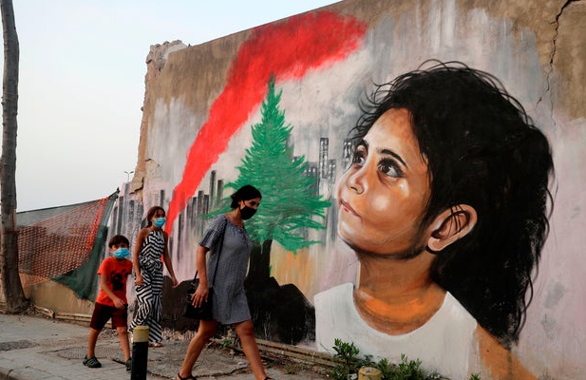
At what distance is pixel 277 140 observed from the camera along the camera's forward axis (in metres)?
7.10

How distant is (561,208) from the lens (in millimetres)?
4790

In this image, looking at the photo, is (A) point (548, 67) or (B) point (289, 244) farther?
(B) point (289, 244)

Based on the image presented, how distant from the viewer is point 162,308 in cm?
821

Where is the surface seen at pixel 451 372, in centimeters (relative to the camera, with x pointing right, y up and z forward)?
(152, -175, 523)

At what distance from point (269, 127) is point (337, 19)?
63.5 inches

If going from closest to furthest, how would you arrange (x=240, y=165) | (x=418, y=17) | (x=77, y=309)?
(x=418, y=17) < (x=240, y=165) < (x=77, y=309)

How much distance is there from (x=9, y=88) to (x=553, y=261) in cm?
1053

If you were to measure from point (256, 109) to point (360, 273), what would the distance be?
2.70 meters

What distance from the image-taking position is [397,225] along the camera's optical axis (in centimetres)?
580

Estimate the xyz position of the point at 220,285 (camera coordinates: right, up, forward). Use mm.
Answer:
(-693, -917, 5248)

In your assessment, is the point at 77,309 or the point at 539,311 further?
the point at 77,309

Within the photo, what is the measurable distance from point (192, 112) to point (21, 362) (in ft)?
13.4

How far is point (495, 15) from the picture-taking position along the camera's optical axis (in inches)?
210

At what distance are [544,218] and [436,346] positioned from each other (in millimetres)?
1596

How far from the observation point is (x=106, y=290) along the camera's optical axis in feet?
20.3

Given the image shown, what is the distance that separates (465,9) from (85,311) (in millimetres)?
7935

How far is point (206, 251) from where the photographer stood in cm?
522

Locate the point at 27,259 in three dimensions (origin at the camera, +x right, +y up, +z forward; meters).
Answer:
(-5.44, -1.43, 11.18)

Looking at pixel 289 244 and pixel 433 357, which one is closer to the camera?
pixel 433 357

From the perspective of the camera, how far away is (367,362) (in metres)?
5.76

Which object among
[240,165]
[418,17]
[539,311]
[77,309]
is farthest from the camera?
[77,309]

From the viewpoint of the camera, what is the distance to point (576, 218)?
185 inches
